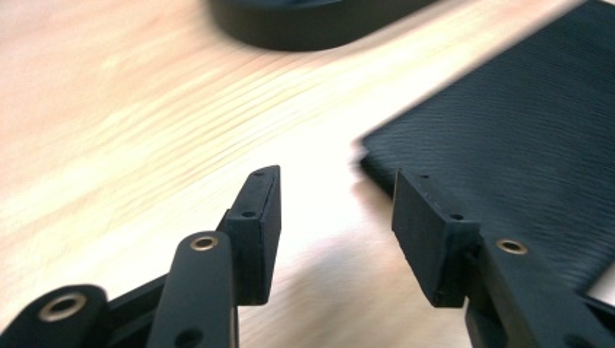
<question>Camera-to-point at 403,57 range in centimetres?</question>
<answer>The camera is 20 centimetres from the point at 403,57.</answer>
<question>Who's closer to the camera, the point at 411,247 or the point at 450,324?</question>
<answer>It's the point at 411,247.</answer>
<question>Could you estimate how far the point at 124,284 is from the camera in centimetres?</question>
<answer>Roughly 12 centimetres from the viewpoint.</answer>
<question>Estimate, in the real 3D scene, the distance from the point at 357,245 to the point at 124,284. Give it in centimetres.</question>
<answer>About 9 centimetres apart.</answer>
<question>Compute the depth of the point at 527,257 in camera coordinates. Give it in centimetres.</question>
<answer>The camera is 6 centimetres from the point at 527,257.</answer>
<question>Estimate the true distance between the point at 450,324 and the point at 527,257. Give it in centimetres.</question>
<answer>It's about 6 centimetres.</answer>
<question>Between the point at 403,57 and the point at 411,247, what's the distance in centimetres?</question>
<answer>Looks like 15 centimetres.</answer>
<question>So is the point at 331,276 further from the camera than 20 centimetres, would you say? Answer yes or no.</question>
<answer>No</answer>
